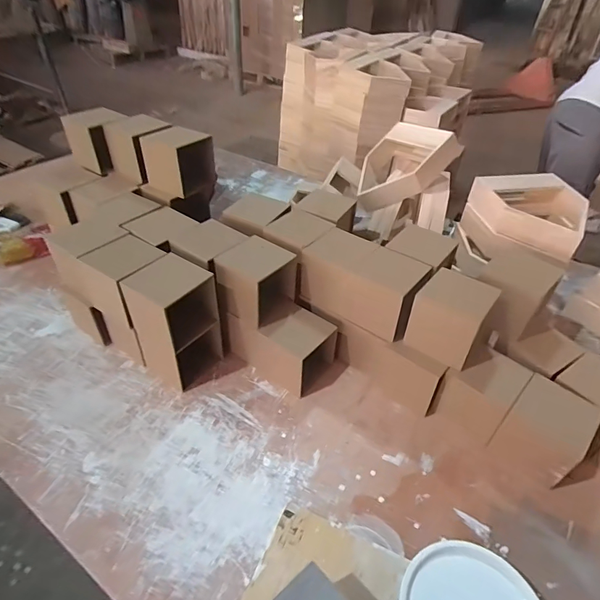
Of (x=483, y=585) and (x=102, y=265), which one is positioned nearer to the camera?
(x=483, y=585)

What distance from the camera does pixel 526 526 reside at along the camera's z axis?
601 millimetres

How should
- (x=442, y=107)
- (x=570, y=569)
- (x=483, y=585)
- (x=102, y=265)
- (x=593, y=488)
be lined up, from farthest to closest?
1. (x=442, y=107)
2. (x=102, y=265)
3. (x=593, y=488)
4. (x=570, y=569)
5. (x=483, y=585)

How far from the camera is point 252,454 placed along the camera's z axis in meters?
0.681

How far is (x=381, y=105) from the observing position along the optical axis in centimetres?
151.2

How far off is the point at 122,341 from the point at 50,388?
0.506 ft

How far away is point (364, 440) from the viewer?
705 mm

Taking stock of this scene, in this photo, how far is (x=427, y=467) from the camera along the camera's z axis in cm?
67.3

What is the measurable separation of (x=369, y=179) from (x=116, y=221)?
647mm

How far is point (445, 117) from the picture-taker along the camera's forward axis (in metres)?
1.502

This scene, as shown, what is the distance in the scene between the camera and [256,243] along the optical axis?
777 mm

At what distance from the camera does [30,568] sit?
1211 millimetres

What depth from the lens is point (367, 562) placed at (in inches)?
22.04

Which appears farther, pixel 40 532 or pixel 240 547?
pixel 40 532

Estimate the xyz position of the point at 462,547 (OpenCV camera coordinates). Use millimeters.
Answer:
(214, 326, 530)

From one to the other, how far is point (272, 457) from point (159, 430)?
0.684ft

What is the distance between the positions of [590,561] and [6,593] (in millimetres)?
1494

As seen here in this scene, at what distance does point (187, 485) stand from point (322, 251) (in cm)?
46.7

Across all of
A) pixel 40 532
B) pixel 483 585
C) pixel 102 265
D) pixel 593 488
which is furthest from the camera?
pixel 40 532

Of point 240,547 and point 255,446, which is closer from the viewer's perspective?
point 240,547

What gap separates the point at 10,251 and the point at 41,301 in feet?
0.717

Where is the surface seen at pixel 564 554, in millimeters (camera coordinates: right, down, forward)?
(380, 366, 577)

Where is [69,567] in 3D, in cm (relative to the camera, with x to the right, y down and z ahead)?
(-70.1, 81.6, 122.5)
